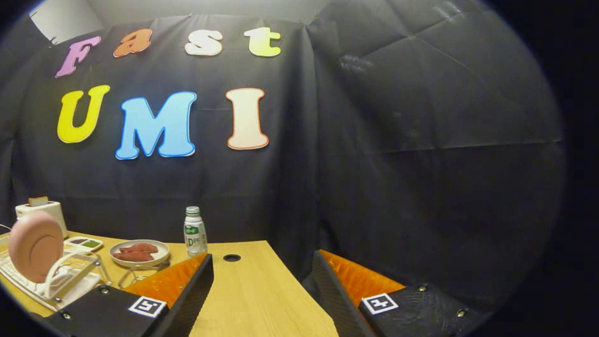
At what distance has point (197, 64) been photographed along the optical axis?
0.72 metres

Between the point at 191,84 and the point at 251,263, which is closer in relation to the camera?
the point at 251,263

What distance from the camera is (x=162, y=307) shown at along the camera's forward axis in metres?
0.05

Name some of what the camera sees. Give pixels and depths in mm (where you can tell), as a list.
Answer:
- round pink plate (36,245)
- light wooden counter (259,317): 259 mm
- white wire dish rack (63,285)
- small white bottle (194,232): 456 mm
- white toaster (42,211)

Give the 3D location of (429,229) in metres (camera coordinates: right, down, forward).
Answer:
(0.359, 0.181, 0.458)

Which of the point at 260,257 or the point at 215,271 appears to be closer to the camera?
the point at 215,271

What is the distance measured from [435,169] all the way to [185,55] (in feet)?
3.47

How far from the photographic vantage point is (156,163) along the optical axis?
63.6 centimetres

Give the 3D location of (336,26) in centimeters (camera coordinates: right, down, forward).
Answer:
(20.0, -72.0, 70.6)

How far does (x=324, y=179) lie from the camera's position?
2.678ft

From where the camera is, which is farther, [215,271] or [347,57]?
[347,57]

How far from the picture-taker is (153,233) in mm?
602

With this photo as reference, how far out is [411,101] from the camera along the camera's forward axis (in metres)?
0.50

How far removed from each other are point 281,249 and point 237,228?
21.2 centimetres

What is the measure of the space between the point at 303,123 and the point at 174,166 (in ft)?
1.80

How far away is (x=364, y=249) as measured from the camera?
2.064 feet

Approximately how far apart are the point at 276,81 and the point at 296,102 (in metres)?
0.15

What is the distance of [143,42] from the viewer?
607mm
